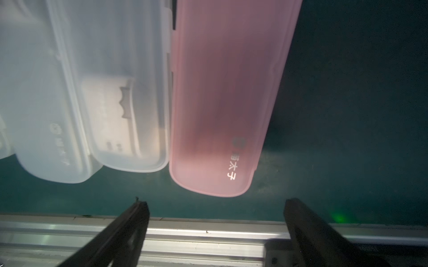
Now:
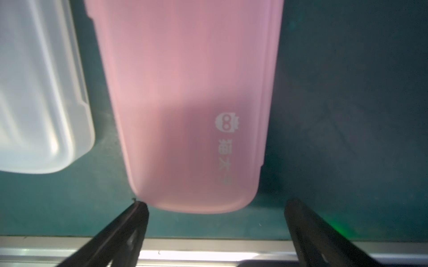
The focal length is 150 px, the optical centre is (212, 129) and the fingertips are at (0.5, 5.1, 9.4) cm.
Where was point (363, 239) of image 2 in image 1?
[362, 224]
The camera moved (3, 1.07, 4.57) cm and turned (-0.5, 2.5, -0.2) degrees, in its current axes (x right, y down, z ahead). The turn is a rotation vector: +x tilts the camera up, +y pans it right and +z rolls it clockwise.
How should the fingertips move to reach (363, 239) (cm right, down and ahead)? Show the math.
In image 1: (362, 224)
Lens distortion: small
Corrected for the turn = (362, 224) rotated by (0.5, -2.5, 0.2) degrees = (348, 219)
Shift in y = 219 − 239 = -20 px
Pixels from centre = 219 − 129 = 90 px
Depth = (focal length × move down − pixels from centre × move ahead) / shift = (150 × 1.07 − 90 × 4.57) / (-20) = (160.5 − 411.3) / (-20) = -250.8 / (-20) = 12.5 cm
Right of the camera ≈ 12.6 cm
Down from the camera ≈ 8.5 cm
From the fingertips = (right, down, depth) − fingertips = (12.6, 8.5, 12.5) − (0.5, 5.1, 9.4) = (12.1, 3.4, 3.1) cm
Between the fingers? no
